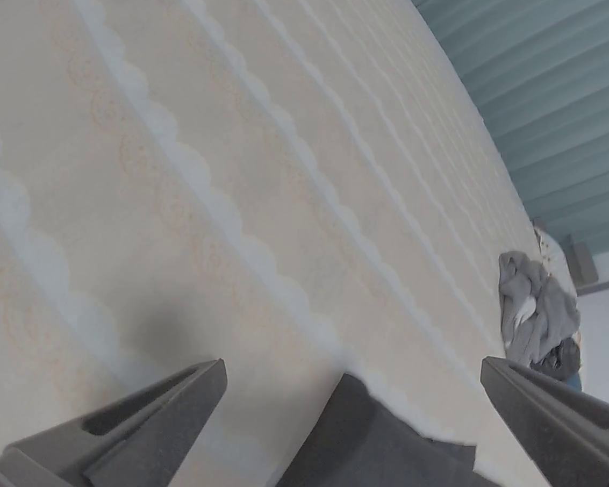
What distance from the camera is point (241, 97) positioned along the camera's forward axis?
16.5cm

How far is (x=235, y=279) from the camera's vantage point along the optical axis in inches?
5.35

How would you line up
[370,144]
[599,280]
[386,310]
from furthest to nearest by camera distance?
[599,280], [370,144], [386,310]

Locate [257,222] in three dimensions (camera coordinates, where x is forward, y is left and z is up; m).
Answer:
(0.152, 0.026, 0.011)

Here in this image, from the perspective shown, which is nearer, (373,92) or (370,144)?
(370,144)

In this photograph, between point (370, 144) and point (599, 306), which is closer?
point (370, 144)

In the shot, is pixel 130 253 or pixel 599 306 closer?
pixel 130 253

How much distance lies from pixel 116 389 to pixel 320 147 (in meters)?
0.187

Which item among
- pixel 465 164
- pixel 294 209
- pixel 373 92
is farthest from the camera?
pixel 465 164

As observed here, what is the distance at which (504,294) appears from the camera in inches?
15.09

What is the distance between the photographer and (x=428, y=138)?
1.184ft

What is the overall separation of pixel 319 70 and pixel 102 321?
0.804 ft

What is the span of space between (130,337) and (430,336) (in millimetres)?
225

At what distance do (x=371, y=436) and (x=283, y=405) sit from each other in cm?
5.5

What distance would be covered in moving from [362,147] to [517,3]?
4.607ft

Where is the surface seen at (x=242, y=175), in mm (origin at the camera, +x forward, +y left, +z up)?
(153, 35, 37)

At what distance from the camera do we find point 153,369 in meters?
0.102

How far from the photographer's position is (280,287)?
0.492 feet

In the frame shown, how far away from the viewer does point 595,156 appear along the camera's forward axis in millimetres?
879

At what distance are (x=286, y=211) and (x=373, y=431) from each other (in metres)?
0.138

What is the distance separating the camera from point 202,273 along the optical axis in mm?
127

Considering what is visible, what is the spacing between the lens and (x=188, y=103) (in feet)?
0.464

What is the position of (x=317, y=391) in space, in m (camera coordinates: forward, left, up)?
(0.145, -0.005, -0.082)
